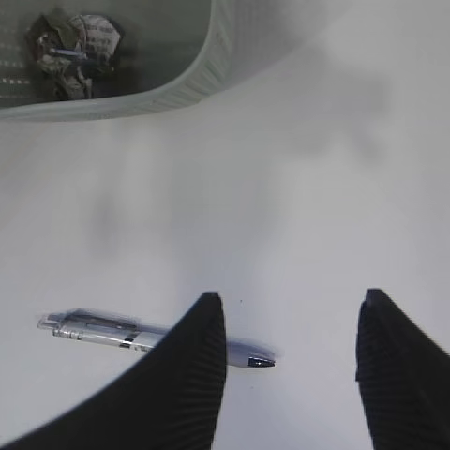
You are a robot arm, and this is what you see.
Is the separation between the grey pen located at (87, 325) and the tool tip below 11cm? Answer yes or no.
=> No.
